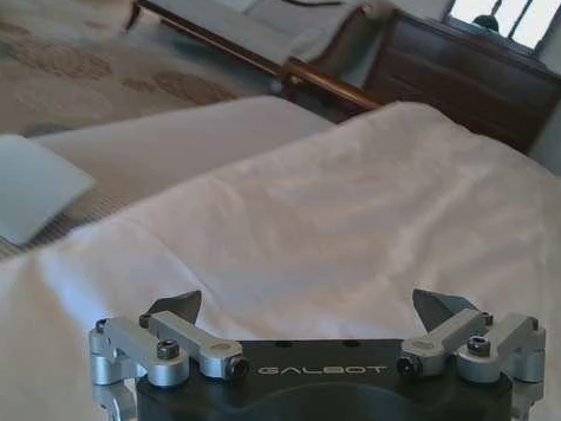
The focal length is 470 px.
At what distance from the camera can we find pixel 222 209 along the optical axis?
20.73 inches

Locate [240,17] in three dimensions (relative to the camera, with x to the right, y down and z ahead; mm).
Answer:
(-311, -1504, 3567)

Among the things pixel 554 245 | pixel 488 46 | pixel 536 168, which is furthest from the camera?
pixel 488 46

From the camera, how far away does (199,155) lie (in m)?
1.11

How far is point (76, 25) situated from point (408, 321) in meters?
3.42

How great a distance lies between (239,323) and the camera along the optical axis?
1.379 ft

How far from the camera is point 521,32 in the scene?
3.06 m

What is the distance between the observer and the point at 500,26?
310.2 centimetres

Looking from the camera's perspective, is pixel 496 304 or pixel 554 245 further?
pixel 554 245

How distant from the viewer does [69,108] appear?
2.09m

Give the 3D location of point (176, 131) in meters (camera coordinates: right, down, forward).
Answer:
(-0.264, -0.201, 1.182)

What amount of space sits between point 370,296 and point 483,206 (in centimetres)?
50.6

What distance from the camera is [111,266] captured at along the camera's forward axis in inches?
15.59

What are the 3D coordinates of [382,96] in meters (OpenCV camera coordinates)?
(0.696, -0.782, 3.159)

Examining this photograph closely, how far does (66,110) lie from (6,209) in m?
1.57

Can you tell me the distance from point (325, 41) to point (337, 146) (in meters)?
2.30

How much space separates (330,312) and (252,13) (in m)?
3.72

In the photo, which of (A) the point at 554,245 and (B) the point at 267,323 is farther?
(A) the point at 554,245

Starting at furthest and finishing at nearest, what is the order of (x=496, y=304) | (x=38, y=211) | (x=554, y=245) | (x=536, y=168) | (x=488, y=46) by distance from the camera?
(x=488, y=46)
(x=536, y=168)
(x=554, y=245)
(x=38, y=211)
(x=496, y=304)

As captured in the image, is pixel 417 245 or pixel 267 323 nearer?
pixel 267 323

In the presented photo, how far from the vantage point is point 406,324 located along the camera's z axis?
1.641 feet

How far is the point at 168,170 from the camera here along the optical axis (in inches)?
39.08

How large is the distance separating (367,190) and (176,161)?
18.48 inches
